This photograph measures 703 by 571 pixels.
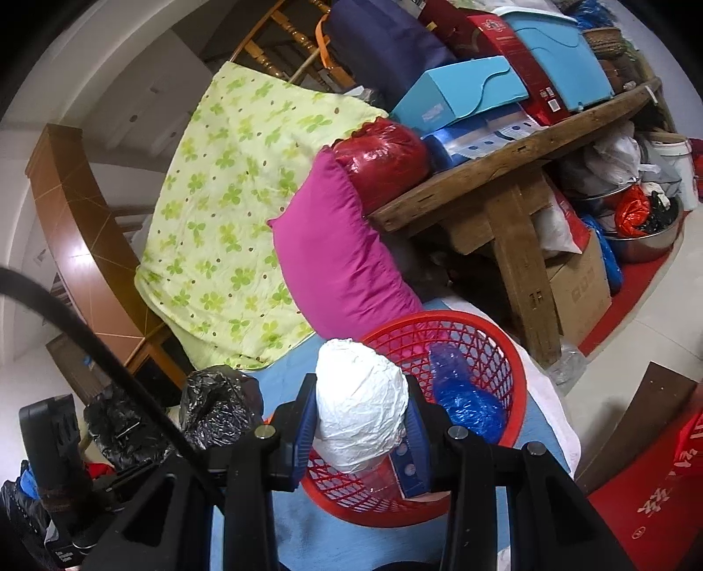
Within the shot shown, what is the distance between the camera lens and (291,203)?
479 millimetres

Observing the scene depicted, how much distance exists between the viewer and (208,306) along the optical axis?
1.164 meters

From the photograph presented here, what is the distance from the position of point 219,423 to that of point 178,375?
126.5 centimetres

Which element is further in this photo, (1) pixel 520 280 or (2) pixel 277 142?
(2) pixel 277 142

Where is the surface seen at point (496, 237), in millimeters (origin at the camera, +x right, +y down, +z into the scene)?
(267, -135, 451)

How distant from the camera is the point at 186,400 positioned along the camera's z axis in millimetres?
201

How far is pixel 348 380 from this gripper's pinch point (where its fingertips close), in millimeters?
29

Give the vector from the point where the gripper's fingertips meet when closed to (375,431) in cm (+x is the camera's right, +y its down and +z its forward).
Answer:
(0.6, 1.1, -3.2)

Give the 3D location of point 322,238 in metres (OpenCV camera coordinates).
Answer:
(-0.050, -0.105, 0.392)

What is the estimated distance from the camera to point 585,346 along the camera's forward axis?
1.987 ft

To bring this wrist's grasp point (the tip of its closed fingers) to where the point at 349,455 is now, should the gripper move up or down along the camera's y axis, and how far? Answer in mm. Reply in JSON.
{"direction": "down", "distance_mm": 23}

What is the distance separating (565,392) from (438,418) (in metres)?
0.744

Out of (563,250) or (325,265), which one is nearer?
(325,265)

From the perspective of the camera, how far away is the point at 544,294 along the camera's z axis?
498 millimetres

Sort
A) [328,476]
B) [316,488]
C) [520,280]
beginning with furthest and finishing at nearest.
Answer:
[520,280] > [328,476] > [316,488]

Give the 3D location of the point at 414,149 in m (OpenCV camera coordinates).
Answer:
(0.104, -0.283, 0.412)

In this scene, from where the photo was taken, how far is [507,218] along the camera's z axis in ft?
1.424

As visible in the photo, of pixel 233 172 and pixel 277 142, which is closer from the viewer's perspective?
pixel 277 142

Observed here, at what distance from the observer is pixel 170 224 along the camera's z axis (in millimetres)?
1089

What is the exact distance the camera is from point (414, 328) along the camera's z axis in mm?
330

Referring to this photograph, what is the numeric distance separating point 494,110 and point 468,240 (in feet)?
0.970

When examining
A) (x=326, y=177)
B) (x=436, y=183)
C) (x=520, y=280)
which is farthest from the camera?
(x=520, y=280)

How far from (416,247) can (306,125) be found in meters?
0.693

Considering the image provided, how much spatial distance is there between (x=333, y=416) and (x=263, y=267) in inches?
45.41

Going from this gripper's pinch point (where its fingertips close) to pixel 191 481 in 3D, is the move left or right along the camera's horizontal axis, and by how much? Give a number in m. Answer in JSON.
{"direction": "left", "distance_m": 0.046}

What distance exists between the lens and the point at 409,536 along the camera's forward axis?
0.217 metres

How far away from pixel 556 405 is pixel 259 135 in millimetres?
1104
